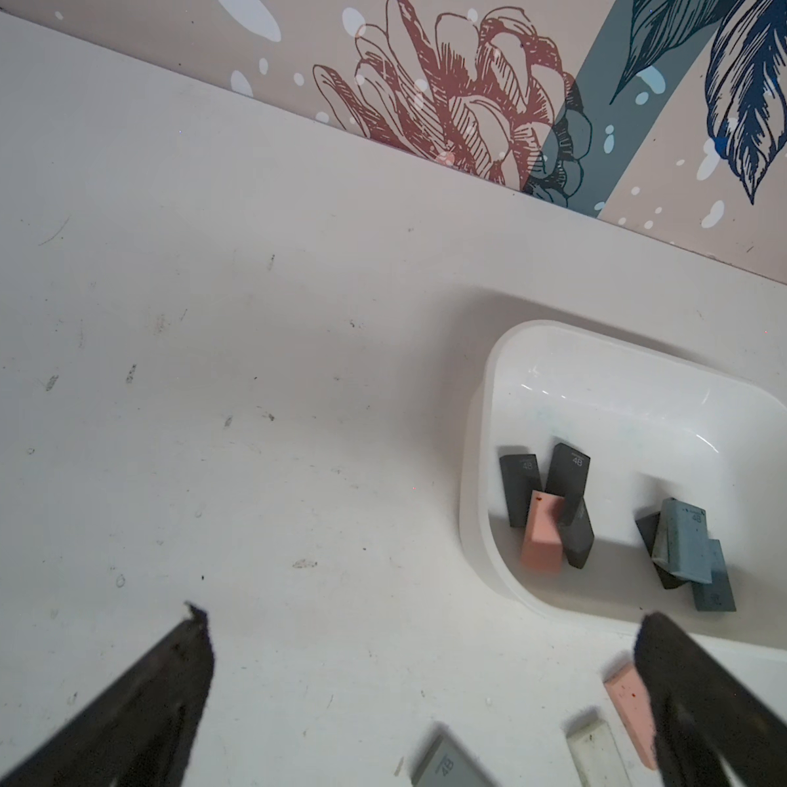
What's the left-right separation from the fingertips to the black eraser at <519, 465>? Right: 2.7 in
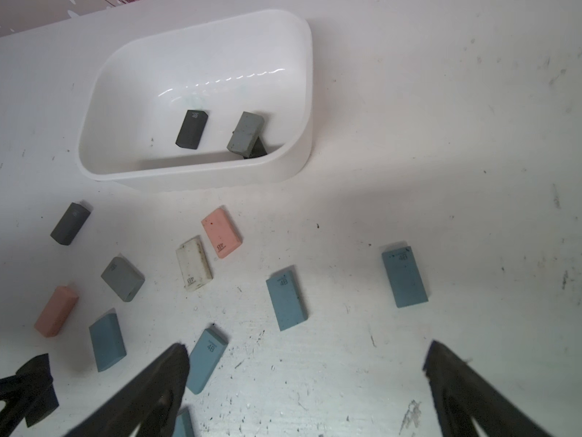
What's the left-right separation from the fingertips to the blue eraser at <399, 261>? Right: 3.1 in
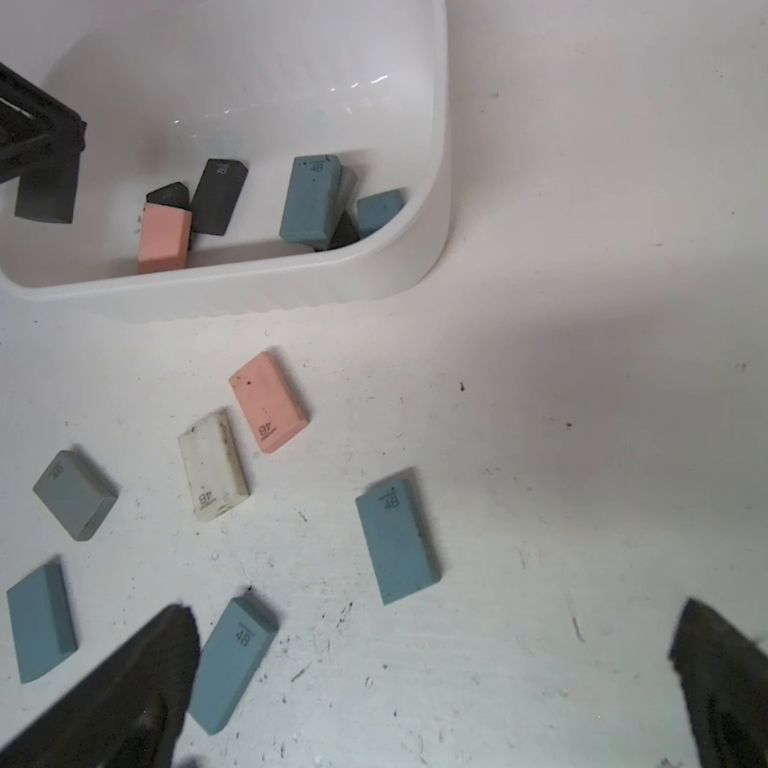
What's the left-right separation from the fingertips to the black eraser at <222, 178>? Left: 5.2 in
